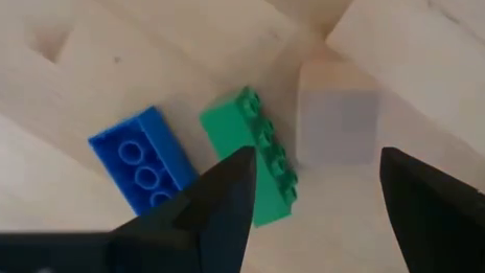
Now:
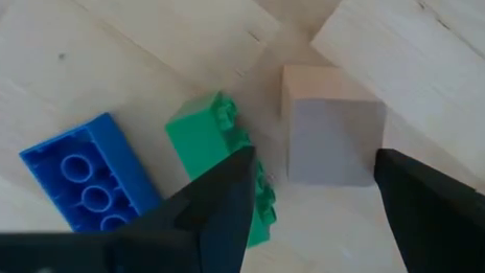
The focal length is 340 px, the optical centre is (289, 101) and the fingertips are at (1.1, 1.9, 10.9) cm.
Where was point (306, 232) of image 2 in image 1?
[325, 210]
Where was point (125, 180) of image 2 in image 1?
[169, 163]
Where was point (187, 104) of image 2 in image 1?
[218, 97]
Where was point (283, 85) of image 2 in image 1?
[299, 80]
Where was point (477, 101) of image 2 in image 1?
out of view
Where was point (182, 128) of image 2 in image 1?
[213, 118]
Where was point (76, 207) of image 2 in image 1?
[131, 185]
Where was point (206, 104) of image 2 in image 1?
[232, 97]
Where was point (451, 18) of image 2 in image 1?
[458, 13]
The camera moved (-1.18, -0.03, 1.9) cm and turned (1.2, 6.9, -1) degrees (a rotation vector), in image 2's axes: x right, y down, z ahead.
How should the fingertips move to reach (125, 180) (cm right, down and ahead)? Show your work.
Match in image 1: (169, 163)
Lens distortion: small
Corrected for the turn = (169, 163) rotated by (-1.2, -6.9, 1) degrees = (119, 171)
Shift in y = 171 - 180 = -9 px, too small to triangulate
Depth by eye ~ 14.4 cm
Right of the camera = (x - centre x) * depth / focal length = (125 - 289) * 14.4 / 340 = -6.9 cm
Down from the camera = (y - centre y) * depth / focal length = (180 - 101) * 14.4 / 340 = 3.3 cm
From the fingertips = (right, down, depth) - fingertips = (-6.9, 3.3, 14.4) - (1.1, 1.9, 10.9) = (-8.0, 1.4, 3.5) cm
Between the fingers? no
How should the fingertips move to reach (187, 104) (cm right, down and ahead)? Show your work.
Match in image 1: (218, 97)
Lens distortion: small
Corrected for the turn = (218, 97) rotated by (-1.2, -6.9, 1) degrees = (174, 102)
Shift in x = 174 - 187 = -13 px
Pixels from centre = 174 - 289 = -115 px
Depth = (focal length * move right - pixels from centre * move ahead) / shift = (340 * (-1.18) - (-115) * 1.9) / (-13) = (-401.2 - (-218.5)) / (-13) = -182.7 / (-13) = 14.1 cm
Right of the camera = (x - centre x) * depth / focal length = (187 - 289) * 14.1 / 340 = -4.2 cm
Down from the camera = (y - centre y) * depth / focal length = (104 - 101) * 14.1 / 340 = 0.1 cm
From the fingertips = (right, down, depth) - fingertips = (-4.2, 0.1, 14.1) - (1.1, 1.9, 10.9) = (-5.3, -1.8, 3.2) cm
Between the fingers? no
